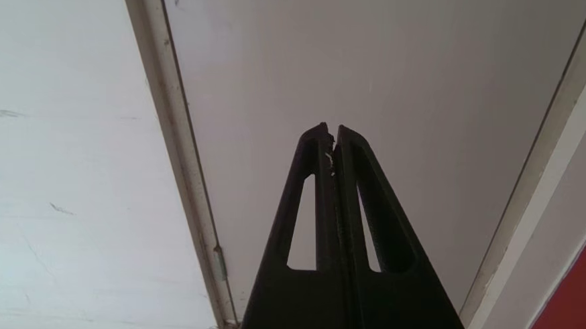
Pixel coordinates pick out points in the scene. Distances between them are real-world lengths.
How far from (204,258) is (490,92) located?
1.909 ft

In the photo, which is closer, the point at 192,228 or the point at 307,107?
the point at 307,107

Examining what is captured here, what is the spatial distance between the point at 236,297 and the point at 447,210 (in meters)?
0.50

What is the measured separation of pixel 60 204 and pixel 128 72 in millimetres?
324

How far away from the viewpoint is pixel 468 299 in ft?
2.97

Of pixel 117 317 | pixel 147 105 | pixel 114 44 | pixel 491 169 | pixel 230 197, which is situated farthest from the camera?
pixel 117 317

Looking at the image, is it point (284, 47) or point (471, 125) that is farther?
point (471, 125)

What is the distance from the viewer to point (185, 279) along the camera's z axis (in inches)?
34.53

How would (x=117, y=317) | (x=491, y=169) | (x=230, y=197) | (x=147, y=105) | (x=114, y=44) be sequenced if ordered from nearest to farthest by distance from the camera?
(x=114, y=44) < (x=147, y=105) < (x=491, y=169) < (x=230, y=197) < (x=117, y=317)

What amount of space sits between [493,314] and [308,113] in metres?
0.59

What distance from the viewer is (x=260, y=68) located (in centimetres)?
57.8

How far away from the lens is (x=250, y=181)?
721 mm

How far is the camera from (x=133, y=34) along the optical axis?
0.53 m

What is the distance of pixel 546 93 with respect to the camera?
571 millimetres

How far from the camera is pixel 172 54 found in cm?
57.5

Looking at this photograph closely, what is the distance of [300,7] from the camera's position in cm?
51.9

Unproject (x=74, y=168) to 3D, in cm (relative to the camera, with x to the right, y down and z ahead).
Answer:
(-34.7, 0.6, 68.9)

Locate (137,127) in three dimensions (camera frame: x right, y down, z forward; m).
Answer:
(-0.224, -0.053, 0.624)

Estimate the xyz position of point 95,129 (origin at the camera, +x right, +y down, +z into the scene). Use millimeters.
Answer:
(-287, -51, 632)

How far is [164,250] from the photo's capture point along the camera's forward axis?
819 mm

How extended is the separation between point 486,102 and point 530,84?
0.06 meters

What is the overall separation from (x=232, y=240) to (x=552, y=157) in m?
0.55

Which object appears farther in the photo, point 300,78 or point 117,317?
point 117,317
